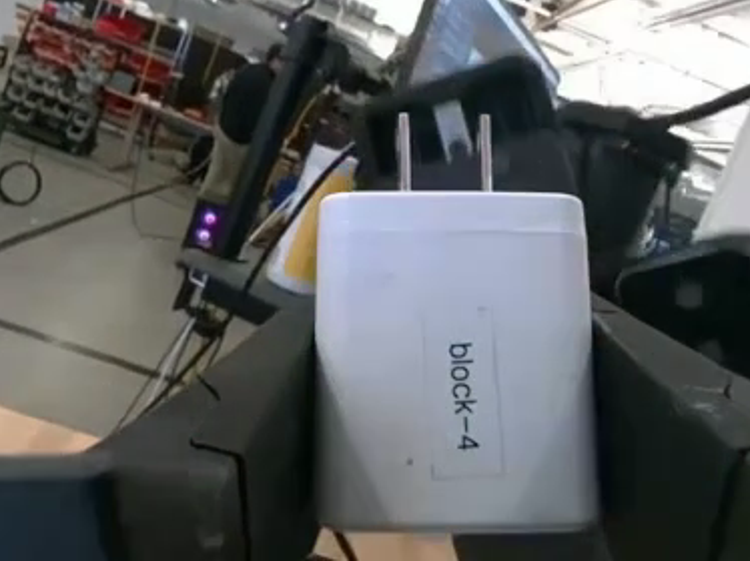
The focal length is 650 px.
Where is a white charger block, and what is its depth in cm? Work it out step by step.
Position in the image: (454, 449)
Opposite edges: (317, 362), (592, 362)
Size in pixels = 592 - 317 = 275 px
True size ~ 3.7 cm
Distance from the camera = focal length * true size / size in pixels = 650 * 3.7 / 275 = 8.7 cm
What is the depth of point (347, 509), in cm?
8.4
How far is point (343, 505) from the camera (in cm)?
8.4
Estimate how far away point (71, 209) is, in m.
4.15
